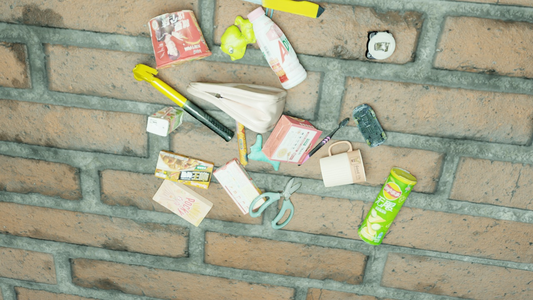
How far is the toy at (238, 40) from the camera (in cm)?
93.2
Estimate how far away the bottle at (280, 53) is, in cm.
91.2
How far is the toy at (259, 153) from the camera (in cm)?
103.5
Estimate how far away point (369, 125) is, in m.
0.959
